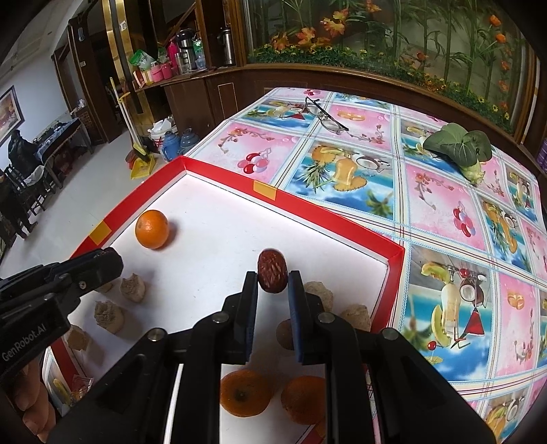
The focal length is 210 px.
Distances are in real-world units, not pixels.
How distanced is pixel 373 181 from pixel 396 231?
0.074 m

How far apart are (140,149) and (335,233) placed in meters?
1.962

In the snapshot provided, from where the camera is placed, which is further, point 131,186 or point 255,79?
point 131,186

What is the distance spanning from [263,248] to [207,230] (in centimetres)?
5.5

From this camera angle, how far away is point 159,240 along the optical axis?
0.161 m

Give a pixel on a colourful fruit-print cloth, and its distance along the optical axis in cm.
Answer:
[444, 212], 18.7 cm

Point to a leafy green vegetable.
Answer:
[458, 145]

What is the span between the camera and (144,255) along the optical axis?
17.0 centimetres

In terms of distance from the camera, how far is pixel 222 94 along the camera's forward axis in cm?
109.0

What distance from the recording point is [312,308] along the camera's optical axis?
8.7 cm

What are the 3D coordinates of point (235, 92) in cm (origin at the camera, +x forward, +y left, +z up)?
(109.9, 22.2, 82.0)

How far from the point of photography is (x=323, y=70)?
2.704 ft

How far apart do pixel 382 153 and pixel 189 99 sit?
4.297 feet

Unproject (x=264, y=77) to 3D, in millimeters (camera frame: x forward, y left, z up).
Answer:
(993, 40, 847)

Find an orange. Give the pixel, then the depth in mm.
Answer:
(151, 229), 156 mm

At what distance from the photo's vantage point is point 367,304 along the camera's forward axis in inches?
5.35

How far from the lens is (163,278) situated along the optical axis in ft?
0.510

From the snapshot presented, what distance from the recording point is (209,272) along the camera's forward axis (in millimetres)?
158

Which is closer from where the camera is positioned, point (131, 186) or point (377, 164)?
point (377, 164)

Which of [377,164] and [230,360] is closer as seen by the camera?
[230,360]
